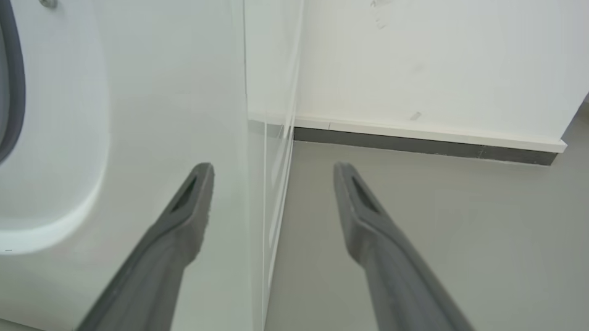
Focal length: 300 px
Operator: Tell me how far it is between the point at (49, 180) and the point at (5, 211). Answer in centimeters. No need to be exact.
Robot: 9
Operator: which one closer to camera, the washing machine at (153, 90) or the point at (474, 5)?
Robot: washing machine at (153, 90)
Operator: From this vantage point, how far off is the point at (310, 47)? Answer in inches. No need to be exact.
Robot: 29
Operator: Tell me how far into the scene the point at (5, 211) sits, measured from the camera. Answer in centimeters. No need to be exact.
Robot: 26
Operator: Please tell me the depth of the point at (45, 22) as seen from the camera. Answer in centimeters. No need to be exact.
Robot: 14
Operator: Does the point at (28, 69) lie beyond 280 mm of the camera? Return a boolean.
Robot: False
